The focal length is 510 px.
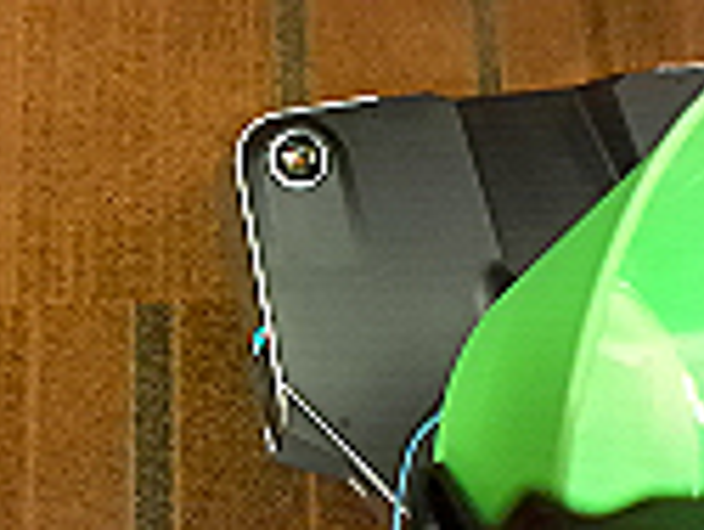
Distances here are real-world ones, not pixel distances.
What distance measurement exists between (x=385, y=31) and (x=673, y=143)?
0.787m

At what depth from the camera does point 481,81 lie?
0.844 meters

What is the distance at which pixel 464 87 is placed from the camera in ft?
2.745

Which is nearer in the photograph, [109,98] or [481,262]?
[481,262]

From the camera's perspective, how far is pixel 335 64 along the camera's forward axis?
2.596 feet

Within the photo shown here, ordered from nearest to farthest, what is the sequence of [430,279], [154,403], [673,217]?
[673,217], [430,279], [154,403]

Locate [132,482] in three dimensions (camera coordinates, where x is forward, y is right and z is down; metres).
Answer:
(0.668, -0.284, 0.281)

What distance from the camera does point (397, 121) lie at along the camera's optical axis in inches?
19.09

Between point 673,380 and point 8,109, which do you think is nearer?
point 673,380

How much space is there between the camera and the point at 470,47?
849 millimetres

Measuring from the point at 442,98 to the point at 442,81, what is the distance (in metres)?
0.357

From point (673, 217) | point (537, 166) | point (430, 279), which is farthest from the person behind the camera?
point (537, 166)

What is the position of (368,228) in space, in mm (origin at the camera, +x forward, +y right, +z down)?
(456, 15, -33)

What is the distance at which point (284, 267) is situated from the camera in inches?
17.21

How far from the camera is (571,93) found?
22.79 inches

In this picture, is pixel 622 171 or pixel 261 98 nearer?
pixel 622 171

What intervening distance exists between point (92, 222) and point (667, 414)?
70.1cm

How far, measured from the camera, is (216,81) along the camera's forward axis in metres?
0.750

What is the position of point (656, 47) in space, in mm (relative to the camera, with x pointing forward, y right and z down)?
(933, 565, -404)

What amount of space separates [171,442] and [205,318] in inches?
6.58

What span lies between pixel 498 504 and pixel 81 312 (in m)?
0.682

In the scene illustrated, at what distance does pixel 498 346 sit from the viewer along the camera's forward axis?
0.460 ft

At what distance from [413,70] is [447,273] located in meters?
0.484
